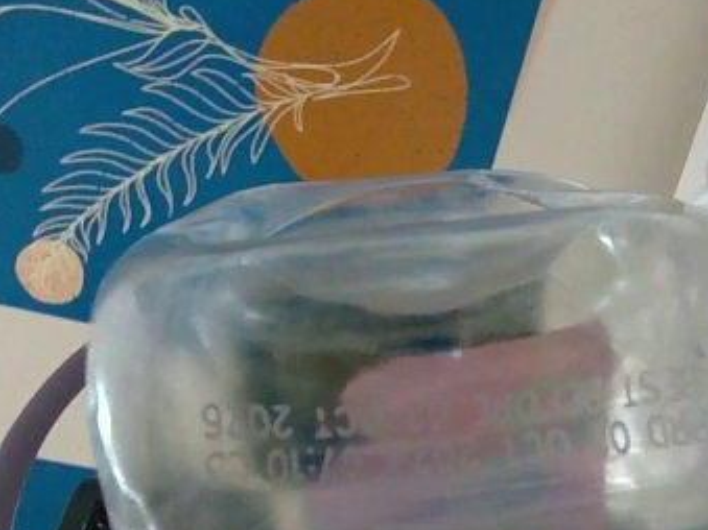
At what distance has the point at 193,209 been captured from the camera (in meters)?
0.646

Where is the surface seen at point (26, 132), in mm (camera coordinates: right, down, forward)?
(-232, -93, 632)

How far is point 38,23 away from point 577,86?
0.389 m

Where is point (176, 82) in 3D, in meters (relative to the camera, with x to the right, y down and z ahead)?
(-0.125, -0.129, 0.627)

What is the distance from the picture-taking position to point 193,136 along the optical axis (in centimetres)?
63.5

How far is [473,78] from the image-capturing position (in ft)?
2.068

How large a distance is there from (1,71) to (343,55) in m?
0.239

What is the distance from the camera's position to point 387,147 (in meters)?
0.639

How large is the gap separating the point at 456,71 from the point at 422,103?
34 mm

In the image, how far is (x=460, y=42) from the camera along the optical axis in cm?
62.5

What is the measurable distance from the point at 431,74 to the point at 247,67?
134 mm

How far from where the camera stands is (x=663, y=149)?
0.646 m

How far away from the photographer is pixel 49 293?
25.86 inches

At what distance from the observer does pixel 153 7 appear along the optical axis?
616 millimetres

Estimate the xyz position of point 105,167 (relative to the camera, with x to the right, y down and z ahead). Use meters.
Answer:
(-0.179, -0.069, 0.639)

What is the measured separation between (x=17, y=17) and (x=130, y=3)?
0.251 feet

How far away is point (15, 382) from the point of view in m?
0.670
